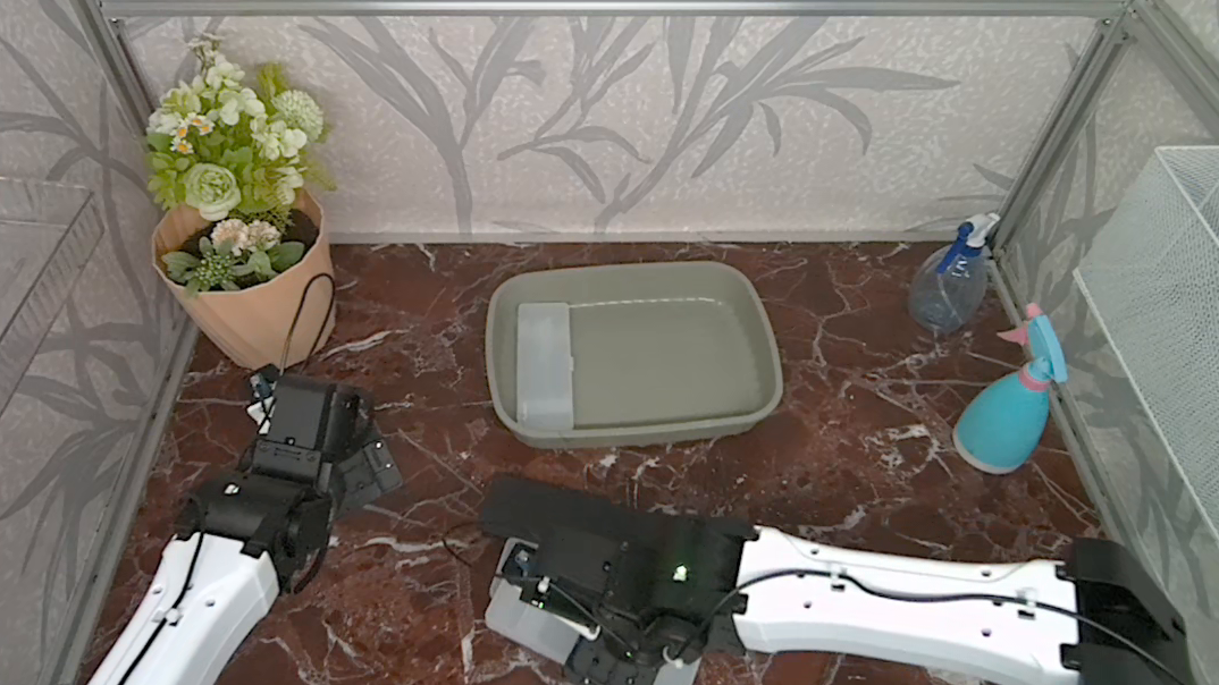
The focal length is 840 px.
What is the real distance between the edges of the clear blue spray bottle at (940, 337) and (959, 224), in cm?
17.5
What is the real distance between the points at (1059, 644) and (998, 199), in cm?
93.9
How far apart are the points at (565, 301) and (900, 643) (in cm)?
70.3
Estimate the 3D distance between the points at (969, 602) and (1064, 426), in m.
0.737
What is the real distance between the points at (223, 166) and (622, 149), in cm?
52.1
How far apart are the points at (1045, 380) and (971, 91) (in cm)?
41.9
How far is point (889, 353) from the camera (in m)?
1.105
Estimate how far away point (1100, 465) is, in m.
1.051
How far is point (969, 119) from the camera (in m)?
1.129
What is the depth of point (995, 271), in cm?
124.4
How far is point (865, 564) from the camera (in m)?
0.491
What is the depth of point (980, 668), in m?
0.457
